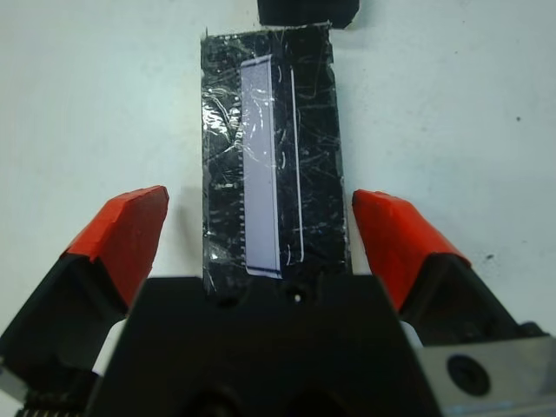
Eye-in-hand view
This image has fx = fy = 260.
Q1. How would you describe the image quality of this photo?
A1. Slightly soft and a bit grainy

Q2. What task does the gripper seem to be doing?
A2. It seems to be picking up or putting down a flat rectangular item between its two fingers.

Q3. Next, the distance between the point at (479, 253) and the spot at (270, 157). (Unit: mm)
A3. 100 millimeters.

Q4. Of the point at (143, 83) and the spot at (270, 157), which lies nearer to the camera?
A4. The spot at (270, 157).

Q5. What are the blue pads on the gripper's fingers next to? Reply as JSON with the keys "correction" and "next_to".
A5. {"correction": "The pads are red-orange, not blue", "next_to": "a dark rectangular item with a shiny surface"}

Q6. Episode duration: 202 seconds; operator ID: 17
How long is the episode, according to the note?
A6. The episode lasts 202 seconds.

